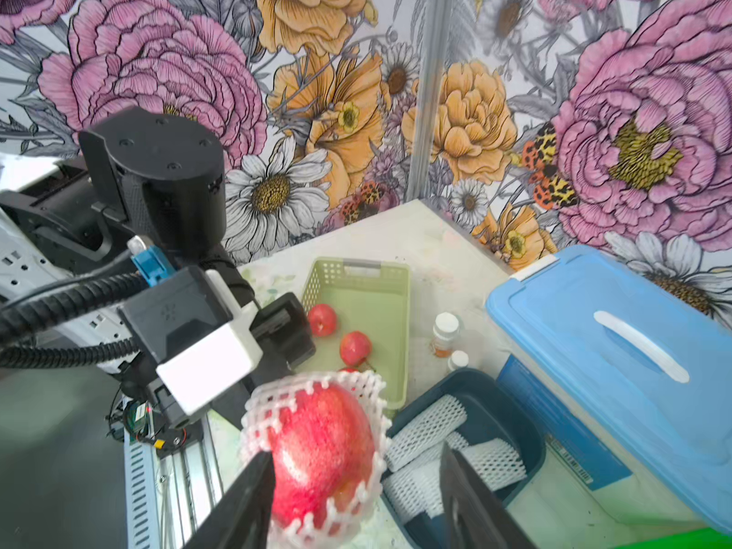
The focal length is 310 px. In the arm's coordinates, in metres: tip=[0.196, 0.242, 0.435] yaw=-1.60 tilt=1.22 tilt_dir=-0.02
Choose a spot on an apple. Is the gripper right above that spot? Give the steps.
Apple: at (321, 451)
Spot straight below the gripper: (361, 501)
Error right in the picture ≈ -0.016 m
Error up in the picture ≈ 0.015 m
Picture right, in the arm's axes = (cos(yaw), sin(yaw)) = (cos(-1.60), sin(-1.60)) = (-0.029, -1.000)
Picture up, in the arm's axes = (-sin(yaw), cos(yaw)) = (1.000, -0.029)
Move = error right × picture right + error up × picture up = -0.016 × (-0.029, -1.000) + 0.015 × (1.000, -0.029) = (0.015, 0.016) m
Target = tip + move = (0.196, 0.242) + (0.015, 0.016) = (0.211, 0.258) m
Length of the move = √(0.015² + 0.016²) = 0.022 m
Lined up (within 0.02 m)? 0.022 ≥ 0.02, so no
